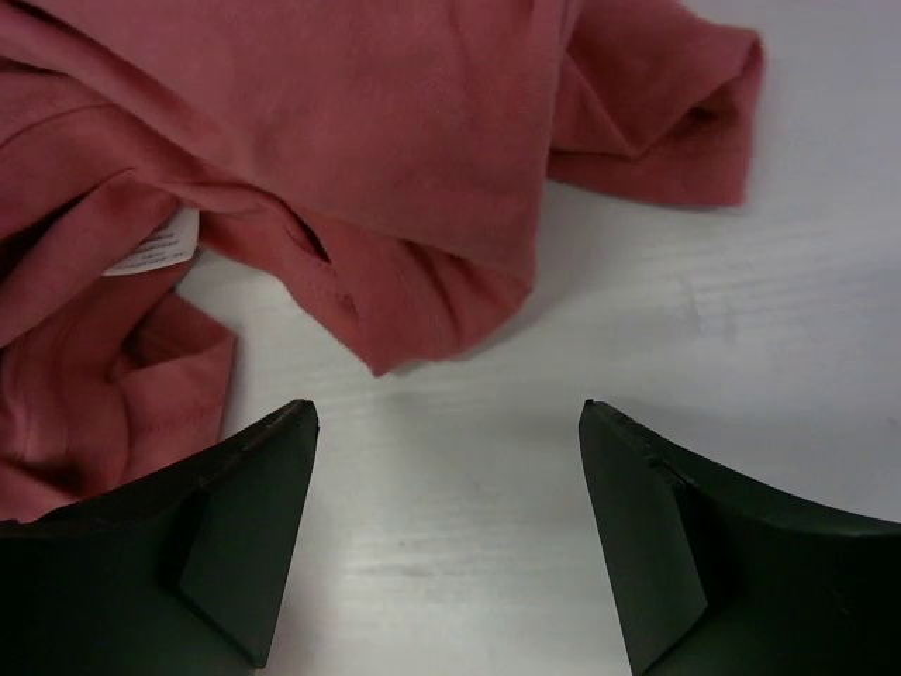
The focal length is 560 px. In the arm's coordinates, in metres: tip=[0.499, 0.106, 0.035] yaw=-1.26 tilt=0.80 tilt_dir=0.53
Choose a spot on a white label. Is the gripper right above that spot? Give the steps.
White label: at (171, 245)
Spot straight below the gripper: (466, 394)
Error right in the image ≈ -0.088 m
Error up in the image ≈ 0.048 m
Image right, in the arm's axes = (cos(yaw), sin(yaw)) = (cos(-1.26), sin(-1.26)) = (0.306, -0.952)
Image up, in the arm's axes = (-sin(yaw), cos(yaw)) = (0.952, 0.306)
Move = error right × image right + error up × image up = -0.088 × (0.306, -0.952) + 0.048 × (0.952, 0.306) = (0.019, 0.098) m
Goal = tip + move = (0.499, 0.106) + (0.019, 0.098) = (0.518, 0.204) m
Distance to move = √(0.019² + 0.098²) = 0.100 m
Lined up (within 0.02 m)? 0.100 ≥ 0.02, so no
